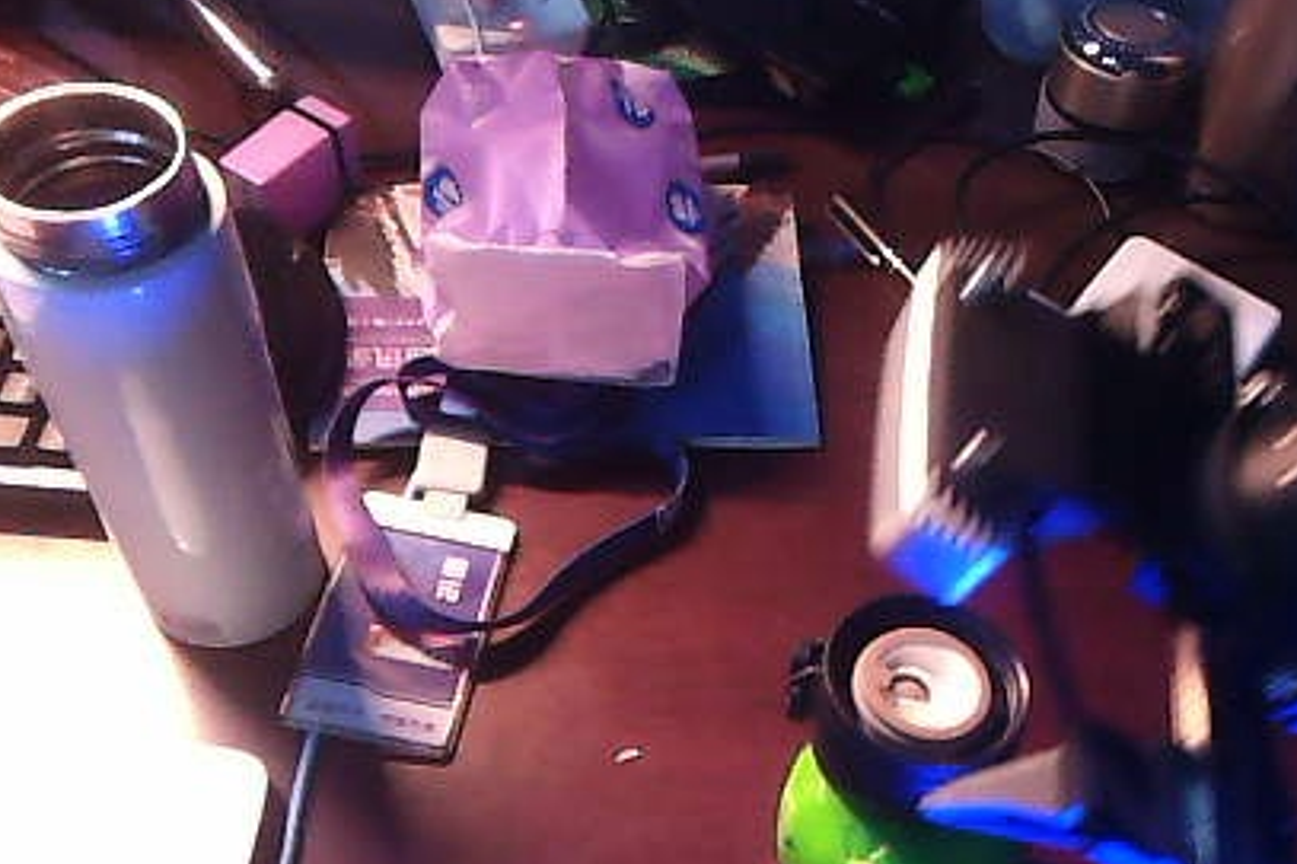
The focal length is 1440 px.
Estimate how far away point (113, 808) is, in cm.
48.0
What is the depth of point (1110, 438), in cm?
35.5
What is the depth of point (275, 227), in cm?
60.2
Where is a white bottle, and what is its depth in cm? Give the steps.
Position in the image: (103, 227)
Edges: (49, 407), (260, 315)
Size in the image = √((260 − 49)² + (407 − 315)²) = 230 px
True size ≈ 6.6 cm
Depth = focal length × true size / size in the image = 1440 × 6.6 / 230 = 41.3 cm
